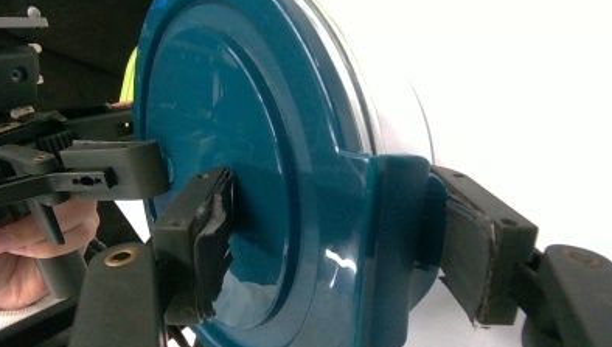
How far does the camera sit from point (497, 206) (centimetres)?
Its depth is about 7.3 cm.

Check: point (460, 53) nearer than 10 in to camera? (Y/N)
Y

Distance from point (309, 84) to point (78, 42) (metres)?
roughly 1.209 m

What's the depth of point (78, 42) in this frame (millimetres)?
Depth: 991 mm.

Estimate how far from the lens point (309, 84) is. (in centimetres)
Somewhere near 7.0 cm.

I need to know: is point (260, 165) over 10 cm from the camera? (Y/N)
N

